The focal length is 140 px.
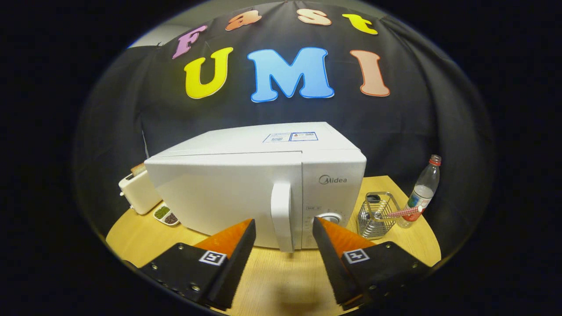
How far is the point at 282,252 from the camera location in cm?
24.3

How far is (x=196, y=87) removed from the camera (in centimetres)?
52.5

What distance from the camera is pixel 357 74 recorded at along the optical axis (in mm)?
445

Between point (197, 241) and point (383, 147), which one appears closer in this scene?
point (197, 241)

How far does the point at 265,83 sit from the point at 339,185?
0.58 metres

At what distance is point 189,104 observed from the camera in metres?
0.56

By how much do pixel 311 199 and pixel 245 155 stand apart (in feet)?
0.31

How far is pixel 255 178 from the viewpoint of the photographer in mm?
149

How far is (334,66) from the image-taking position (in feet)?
1.47

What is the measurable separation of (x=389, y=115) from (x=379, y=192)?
18.10 inches

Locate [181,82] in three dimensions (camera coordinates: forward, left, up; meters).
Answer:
(0.501, 0.562, 0.508)

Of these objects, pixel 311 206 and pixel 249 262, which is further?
pixel 249 262

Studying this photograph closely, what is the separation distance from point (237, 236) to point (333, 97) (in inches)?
24.35

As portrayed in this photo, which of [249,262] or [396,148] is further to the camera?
[396,148]

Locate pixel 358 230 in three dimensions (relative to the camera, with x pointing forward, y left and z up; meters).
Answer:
(0.265, -0.170, -0.175)

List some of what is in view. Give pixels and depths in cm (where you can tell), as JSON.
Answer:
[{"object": "red-and-white striped stick", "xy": [404, 213]}, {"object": "dial", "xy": [330, 218]}, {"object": "door handle", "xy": [281, 215], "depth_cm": 13.6}, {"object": "round wooden tabletop", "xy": [281, 276]}, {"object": "cream toaster", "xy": [138, 191]}, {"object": "small divided dish", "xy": [166, 215]}]

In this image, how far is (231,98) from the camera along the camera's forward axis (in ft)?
1.82

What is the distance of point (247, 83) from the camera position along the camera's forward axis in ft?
1.71
